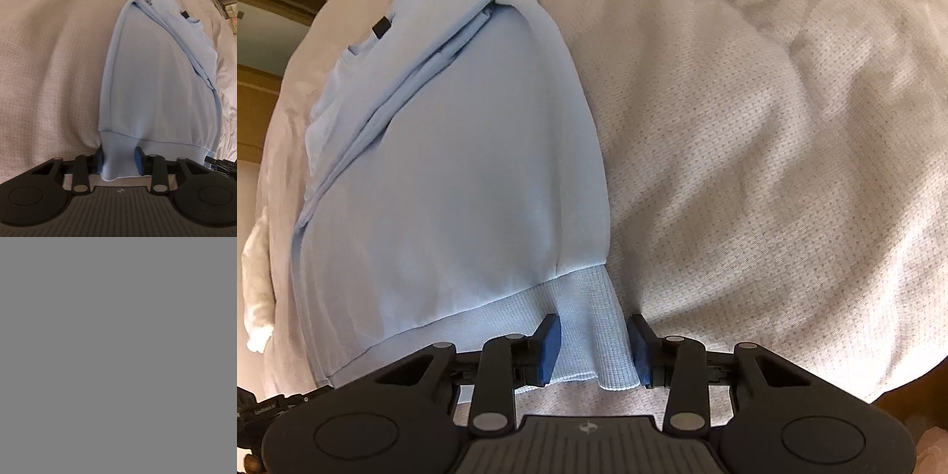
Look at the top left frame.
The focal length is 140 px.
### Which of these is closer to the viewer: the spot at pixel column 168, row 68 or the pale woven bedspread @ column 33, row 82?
Should be the pale woven bedspread @ column 33, row 82.

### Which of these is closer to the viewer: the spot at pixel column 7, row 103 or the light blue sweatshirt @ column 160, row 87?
Should be the spot at pixel column 7, row 103.

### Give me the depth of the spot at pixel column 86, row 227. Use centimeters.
3.7 centimeters from the camera.

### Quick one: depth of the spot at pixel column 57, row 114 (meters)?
Depth: 0.114 meters.

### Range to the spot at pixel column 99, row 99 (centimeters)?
Around 14.2 centimeters.

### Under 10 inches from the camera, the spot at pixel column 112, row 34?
Yep.

